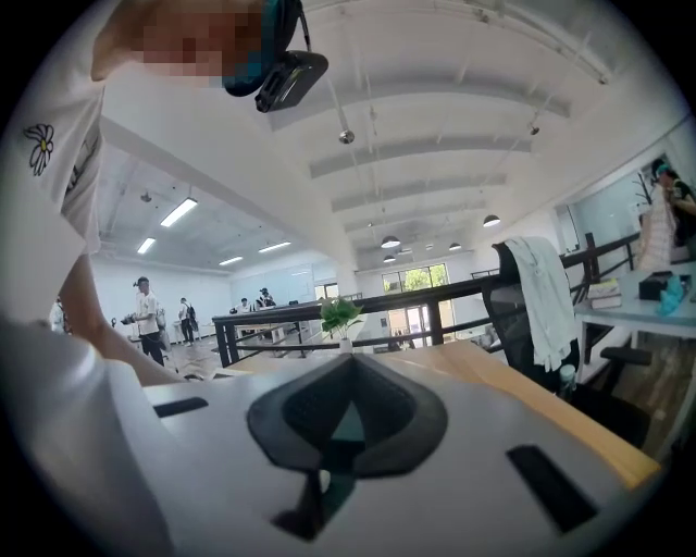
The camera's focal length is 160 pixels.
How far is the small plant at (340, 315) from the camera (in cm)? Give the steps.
Physical span ≈ 11.4 cm
Endpoints: (334, 329), (347, 300)
Span in the image = √((347 - 334)² + (329 - 300)²) = 32 px
Distance from the camera = focal length × physical span / span in the image = 160 × 11.4 / 32 = 57.0 cm
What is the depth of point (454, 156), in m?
2.925
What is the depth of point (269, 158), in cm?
189.3
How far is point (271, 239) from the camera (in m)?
5.269
